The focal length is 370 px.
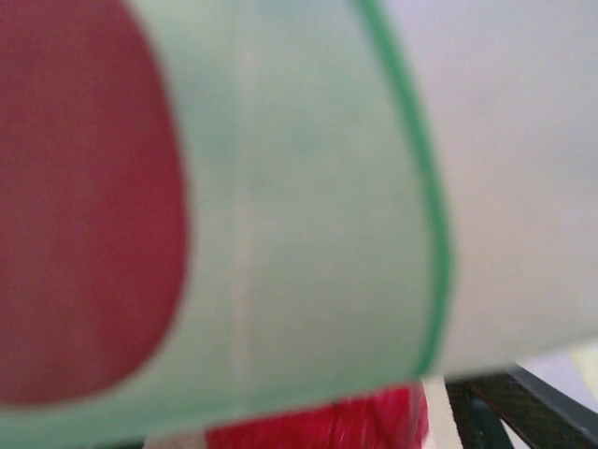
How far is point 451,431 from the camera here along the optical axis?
0.573ft

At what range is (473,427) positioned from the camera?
0.271 feet

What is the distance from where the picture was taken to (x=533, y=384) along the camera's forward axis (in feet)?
0.223

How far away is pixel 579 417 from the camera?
0.058 metres

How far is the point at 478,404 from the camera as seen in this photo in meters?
0.082

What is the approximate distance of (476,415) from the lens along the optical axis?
0.083 metres
